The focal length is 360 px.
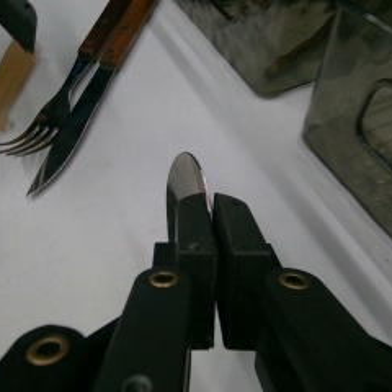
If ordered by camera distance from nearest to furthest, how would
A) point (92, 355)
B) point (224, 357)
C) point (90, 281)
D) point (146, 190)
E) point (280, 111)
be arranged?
point (92, 355) < point (224, 357) < point (90, 281) < point (146, 190) < point (280, 111)

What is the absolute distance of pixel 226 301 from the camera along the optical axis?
7.9 centimetres

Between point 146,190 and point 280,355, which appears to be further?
point 146,190

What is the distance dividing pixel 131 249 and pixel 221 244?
8.9cm

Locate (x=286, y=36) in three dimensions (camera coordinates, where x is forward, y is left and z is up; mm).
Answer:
(184, -46, 81)

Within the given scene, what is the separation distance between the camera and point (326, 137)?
17.7 cm

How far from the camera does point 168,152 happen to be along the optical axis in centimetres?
19.8

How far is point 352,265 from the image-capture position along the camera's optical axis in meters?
0.157

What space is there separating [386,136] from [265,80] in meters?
0.086

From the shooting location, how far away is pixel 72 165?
0.643ft

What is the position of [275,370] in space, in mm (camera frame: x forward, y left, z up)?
(67, -15, -33)

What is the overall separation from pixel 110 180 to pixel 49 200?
0.033 meters

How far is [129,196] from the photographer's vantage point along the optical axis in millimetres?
183

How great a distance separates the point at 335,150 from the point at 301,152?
23mm

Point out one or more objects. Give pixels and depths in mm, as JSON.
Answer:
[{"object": "metal spoon", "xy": [183, 180], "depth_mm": 126}]

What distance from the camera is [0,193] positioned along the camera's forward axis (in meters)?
0.187

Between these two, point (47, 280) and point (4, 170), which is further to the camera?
point (4, 170)

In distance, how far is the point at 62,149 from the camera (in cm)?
19.9
